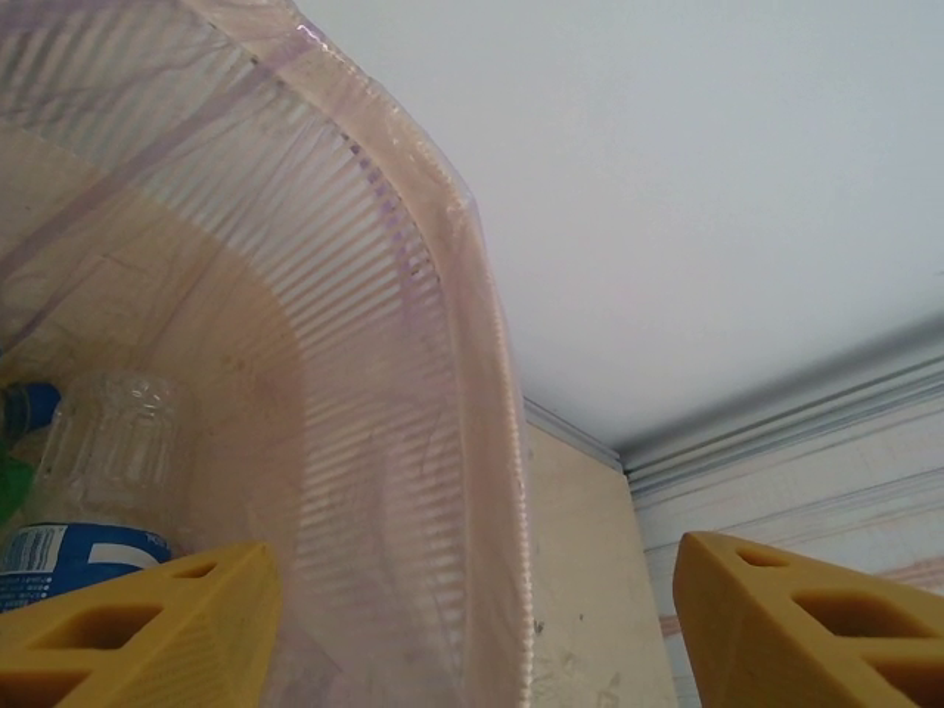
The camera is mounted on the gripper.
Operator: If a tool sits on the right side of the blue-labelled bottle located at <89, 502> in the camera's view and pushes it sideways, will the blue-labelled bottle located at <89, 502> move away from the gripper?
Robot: yes
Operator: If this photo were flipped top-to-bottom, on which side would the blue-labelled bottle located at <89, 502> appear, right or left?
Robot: left
